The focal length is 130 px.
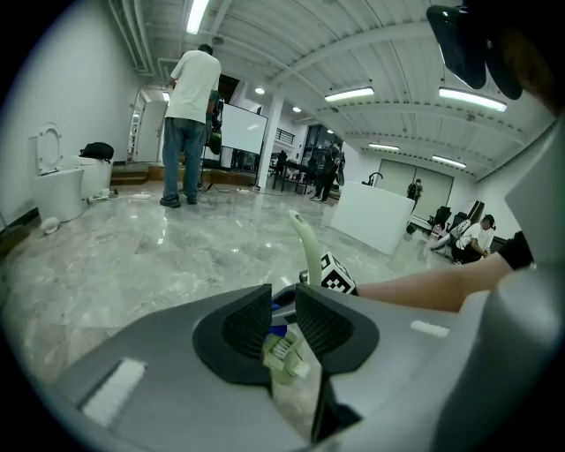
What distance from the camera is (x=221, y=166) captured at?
3.314 metres

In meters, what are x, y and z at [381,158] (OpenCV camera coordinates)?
(4.534, -3.003, 5.112)

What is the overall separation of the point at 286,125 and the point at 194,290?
9.468 m

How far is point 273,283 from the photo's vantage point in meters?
0.552

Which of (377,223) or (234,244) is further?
(377,223)

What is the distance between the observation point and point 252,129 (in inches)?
97.42

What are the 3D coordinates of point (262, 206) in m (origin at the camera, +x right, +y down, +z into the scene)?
(-0.301, -0.211, 1.729)

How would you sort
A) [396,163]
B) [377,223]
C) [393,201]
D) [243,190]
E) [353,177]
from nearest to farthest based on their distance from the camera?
[393,201], [377,223], [243,190], [396,163], [353,177]

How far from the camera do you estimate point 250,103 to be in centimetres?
627.4

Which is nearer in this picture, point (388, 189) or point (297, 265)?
point (297, 265)

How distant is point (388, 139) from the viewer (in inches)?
141.25

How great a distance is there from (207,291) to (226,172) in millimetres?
2957

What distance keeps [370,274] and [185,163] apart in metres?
1.844

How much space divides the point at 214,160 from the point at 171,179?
277.4cm

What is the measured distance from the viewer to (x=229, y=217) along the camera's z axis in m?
1.135

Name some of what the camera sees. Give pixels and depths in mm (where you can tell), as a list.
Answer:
- brush (312,252)
- person (187,124): 865 mm

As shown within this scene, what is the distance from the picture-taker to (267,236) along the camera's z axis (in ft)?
3.166

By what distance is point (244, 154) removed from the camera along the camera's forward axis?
519.2cm
